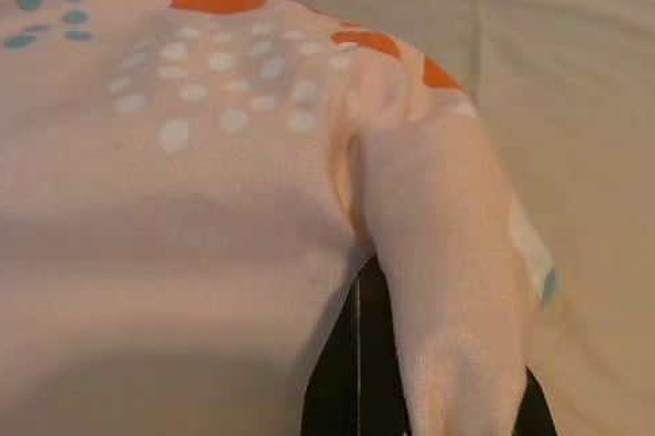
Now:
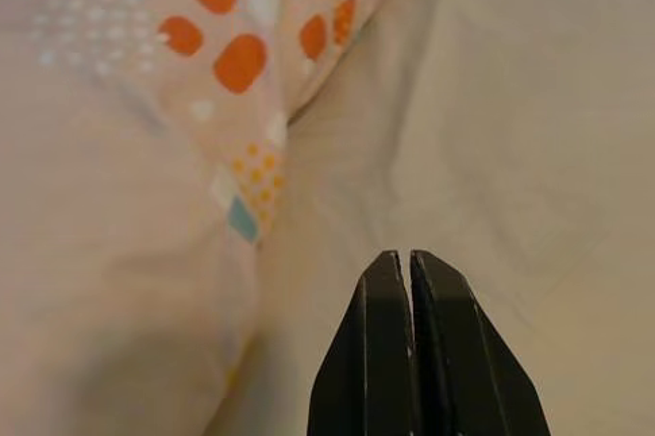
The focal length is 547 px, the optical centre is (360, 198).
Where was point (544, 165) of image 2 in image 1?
[616, 311]
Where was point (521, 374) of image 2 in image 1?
on the gripper
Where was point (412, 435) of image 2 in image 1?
on the gripper
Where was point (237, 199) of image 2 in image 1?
hidden
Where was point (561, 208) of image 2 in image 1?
[646, 364]
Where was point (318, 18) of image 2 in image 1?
hidden
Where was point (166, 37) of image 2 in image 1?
hidden
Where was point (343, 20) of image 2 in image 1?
hidden
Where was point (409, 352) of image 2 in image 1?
on the gripper
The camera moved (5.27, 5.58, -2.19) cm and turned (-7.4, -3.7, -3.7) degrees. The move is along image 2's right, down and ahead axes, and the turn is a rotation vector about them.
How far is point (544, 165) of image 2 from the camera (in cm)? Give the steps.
Same point in image 1: (616, 311)
Lens distortion: small
Corrected for the turn = (616, 311) rotated by (7.4, 3.7, 3.7) degrees = (649, 259)
Shift in x = 649 - 544 = 105 px
Pixels from centre = 649 - 360 = 289 px
Depth = (focal length × move right - pixels from centre × move ahead) / shift = (547 × 5.27 - 289 × (-2.19)) / 105 = (2882.69 - (-632.91)) / 105 = 3515.6 / 105 = 33.5 cm
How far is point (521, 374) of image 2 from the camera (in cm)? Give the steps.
Same point in image 1: it moves with the camera, so can't triangulate
Depth by eye ≈ 7.7 cm
